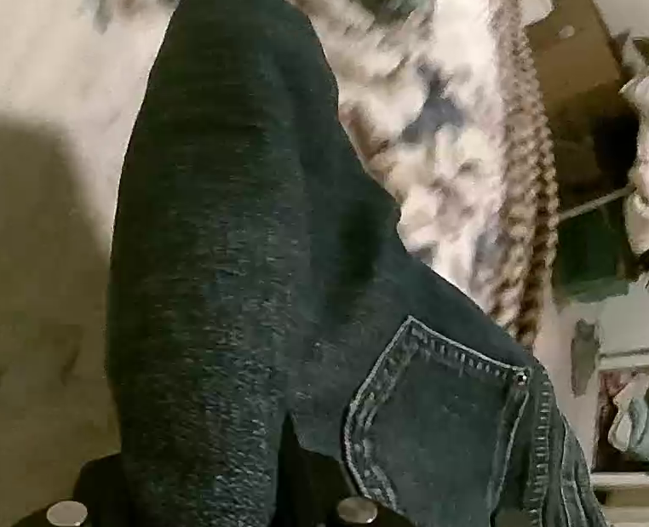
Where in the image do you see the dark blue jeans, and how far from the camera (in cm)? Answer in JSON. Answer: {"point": [238, 244], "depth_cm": 11.9}
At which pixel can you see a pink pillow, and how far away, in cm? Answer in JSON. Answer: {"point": null, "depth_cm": null}
